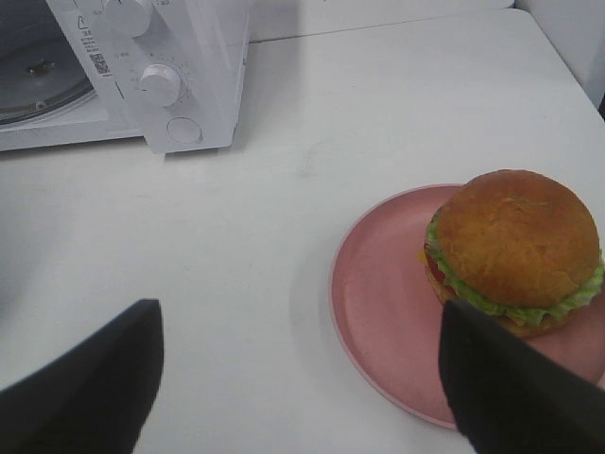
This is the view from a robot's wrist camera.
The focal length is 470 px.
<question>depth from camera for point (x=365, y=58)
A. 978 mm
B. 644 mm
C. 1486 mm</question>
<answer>B.</answer>
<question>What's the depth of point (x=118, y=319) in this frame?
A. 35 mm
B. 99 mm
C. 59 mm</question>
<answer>B.</answer>
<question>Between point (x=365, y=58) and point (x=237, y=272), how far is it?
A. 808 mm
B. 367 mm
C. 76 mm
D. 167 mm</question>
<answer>B.</answer>
